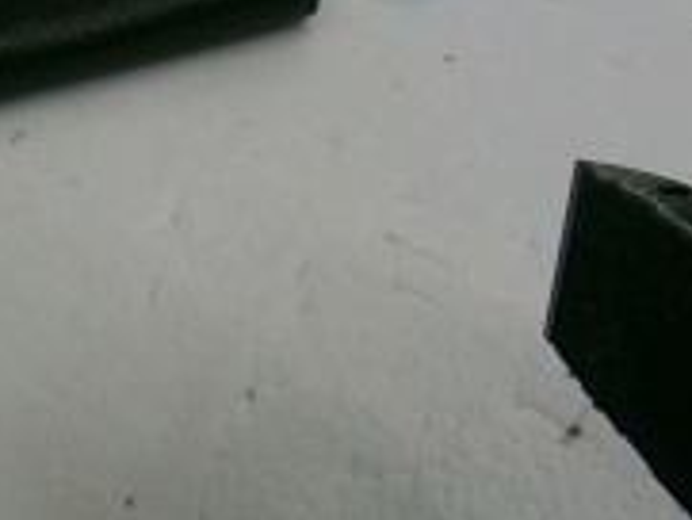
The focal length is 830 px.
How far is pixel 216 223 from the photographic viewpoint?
164 mm

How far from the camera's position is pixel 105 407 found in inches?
5.49

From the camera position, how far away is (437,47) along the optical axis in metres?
0.196

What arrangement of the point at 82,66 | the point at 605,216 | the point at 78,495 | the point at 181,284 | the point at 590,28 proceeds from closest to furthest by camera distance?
the point at 605,216
the point at 78,495
the point at 181,284
the point at 82,66
the point at 590,28

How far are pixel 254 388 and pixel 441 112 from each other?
0.250 ft

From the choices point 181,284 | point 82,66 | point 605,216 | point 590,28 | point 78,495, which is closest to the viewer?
point 605,216

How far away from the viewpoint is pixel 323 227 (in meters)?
0.165

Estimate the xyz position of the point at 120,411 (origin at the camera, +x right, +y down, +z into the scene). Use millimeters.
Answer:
(-39, 26, 139)

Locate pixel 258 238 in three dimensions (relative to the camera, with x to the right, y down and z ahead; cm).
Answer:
(-1.8, -0.4, 16.2)

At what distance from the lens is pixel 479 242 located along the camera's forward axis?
0.166 m

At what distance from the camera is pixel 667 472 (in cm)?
9.5

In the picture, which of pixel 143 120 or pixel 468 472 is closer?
pixel 468 472

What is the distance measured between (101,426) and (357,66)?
0.100 meters

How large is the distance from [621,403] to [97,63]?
0.128 metres

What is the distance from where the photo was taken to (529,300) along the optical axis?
0.159m

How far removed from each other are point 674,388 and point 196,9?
0.127 m

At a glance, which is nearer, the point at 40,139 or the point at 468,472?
the point at 468,472

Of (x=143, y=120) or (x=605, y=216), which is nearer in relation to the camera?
(x=605, y=216)

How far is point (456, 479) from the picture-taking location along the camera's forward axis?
13.9 cm

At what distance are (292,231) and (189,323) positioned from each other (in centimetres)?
2.8

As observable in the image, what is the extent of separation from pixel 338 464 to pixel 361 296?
3.3 centimetres

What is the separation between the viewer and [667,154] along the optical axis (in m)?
0.182

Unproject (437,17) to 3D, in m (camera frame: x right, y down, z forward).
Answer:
(0.020, -0.057, 0.202)
